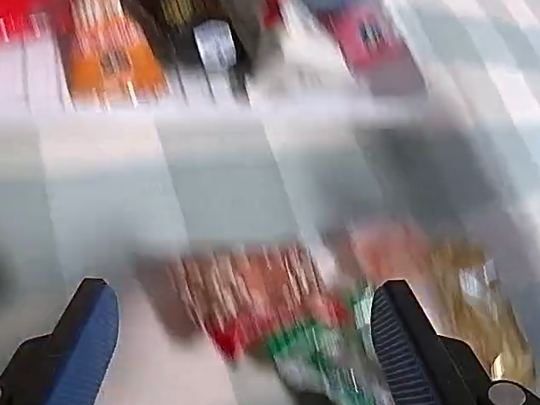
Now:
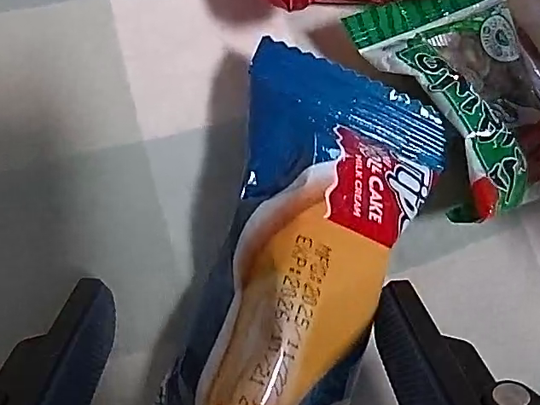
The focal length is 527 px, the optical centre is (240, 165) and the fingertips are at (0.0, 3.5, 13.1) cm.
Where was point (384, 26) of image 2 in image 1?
[299, 342]
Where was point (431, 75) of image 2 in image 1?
[333, 380]
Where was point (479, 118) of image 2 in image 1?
out of view
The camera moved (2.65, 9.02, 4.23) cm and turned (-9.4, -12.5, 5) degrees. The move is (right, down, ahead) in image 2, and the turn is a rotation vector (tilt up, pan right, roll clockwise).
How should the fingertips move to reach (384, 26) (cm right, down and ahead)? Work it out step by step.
Match in image 1: (299, 342)
Lens distortion: too large to triangulate
Depth by eye ≈ 17.8 cm
Right of the camera ≈ 5.1 cm
Down from the camera ≈ -4.9 cm
From the fingertips = (right, down, depth) - fingertips = (5.1, -4.9, 17.8) - (0.0, 3.5, 13.1) = (5.1, -8.4, 4.7) cm
Between the fingers? no
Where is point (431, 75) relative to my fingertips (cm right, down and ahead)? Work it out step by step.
Match in image 1: (333, 380)
Lens distortion: too large to triangulate
Depth by eye ≈ 17.1 cm
Right of the camera ≈ 6.5 cm
Down from the camera ≈ -3.1 cm
From the fingertips = (right, down, depth) - fingertips = (6.5, -3.1, 17.1) - (0.0, 3.5, 13.1) = (6.5, -6.6, 4.0) cm
Between the fingers? no
